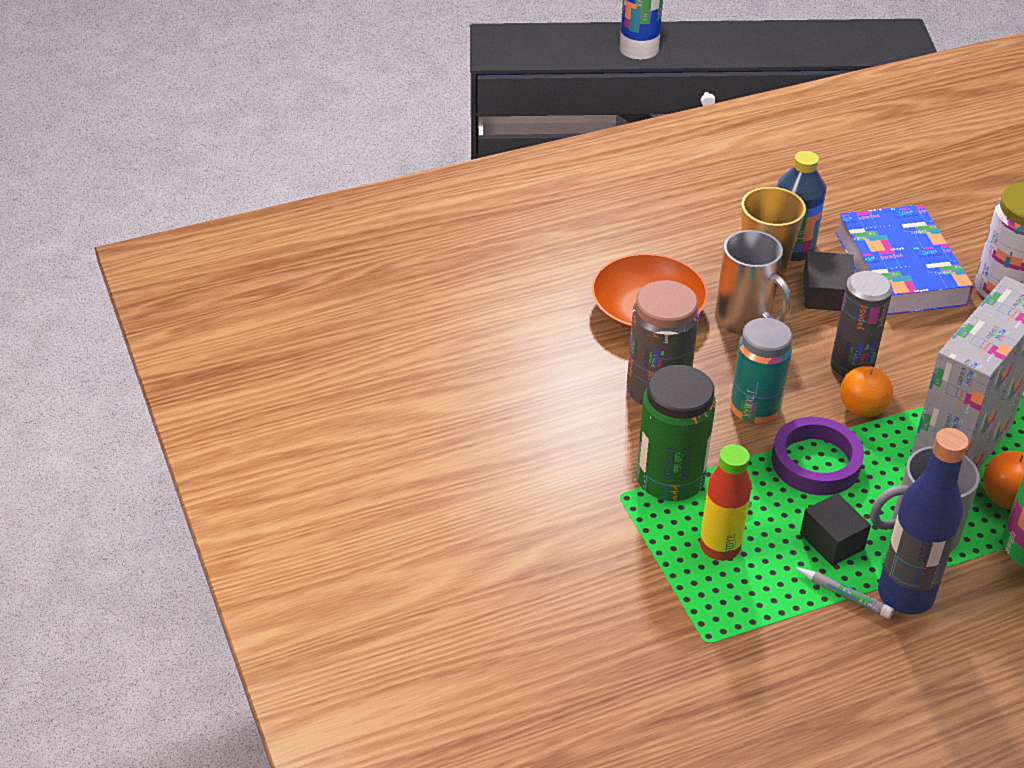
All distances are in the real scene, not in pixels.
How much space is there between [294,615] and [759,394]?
0.584 meters

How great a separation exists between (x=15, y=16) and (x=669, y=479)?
2910 millimetres

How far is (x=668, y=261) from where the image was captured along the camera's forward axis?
1.962 metres

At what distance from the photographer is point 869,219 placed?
2024mm

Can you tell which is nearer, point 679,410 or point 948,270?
point 679,410

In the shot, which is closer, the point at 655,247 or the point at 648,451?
the point at 648,451

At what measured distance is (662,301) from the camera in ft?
5.667

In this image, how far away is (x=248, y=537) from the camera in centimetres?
165.7

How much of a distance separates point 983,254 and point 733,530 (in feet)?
1.931

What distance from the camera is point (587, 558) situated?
1640mm

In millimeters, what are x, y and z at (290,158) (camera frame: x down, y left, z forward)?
(-519, 510, 3506)

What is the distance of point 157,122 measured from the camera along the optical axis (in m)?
3.607

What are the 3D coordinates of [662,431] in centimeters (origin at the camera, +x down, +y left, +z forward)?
(5.1, -16.1, 162.4)

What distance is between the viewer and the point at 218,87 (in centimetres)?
371.8

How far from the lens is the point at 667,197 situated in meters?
2.110

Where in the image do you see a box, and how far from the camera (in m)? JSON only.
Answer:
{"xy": [979, 376], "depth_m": 1.567}

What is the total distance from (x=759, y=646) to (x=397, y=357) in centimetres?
58.5

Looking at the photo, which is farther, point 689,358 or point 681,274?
point 681,274
